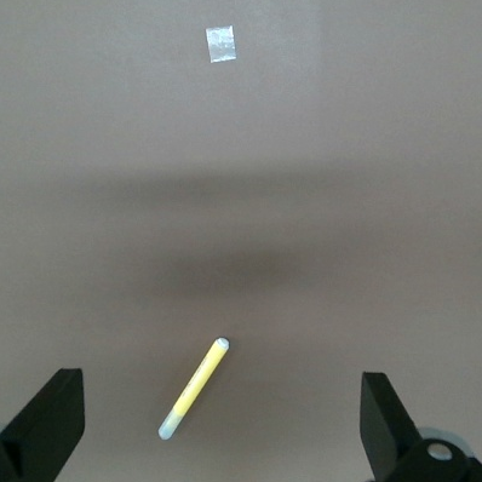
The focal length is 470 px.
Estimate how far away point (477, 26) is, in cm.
43.1
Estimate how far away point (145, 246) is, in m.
0.468
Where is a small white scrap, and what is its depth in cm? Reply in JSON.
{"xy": [221, 41], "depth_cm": 42.5}
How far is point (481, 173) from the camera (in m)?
0.464
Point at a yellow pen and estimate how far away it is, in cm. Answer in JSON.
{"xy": [218, 349], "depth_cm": 49.1}
